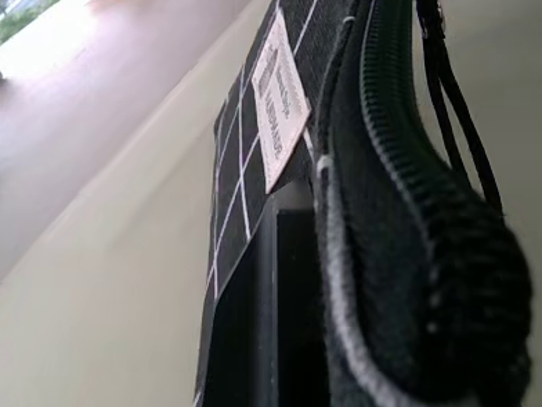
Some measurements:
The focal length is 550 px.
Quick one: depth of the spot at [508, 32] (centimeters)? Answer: 20.4 centimeters
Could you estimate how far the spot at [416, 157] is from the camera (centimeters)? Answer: 7.2 centimeters
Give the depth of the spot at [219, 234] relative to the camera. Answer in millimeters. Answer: 172 millimeters
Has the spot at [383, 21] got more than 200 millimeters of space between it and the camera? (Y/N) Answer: N
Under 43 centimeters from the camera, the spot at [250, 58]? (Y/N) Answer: Y
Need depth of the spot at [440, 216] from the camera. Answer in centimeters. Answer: 6.3 centimeters
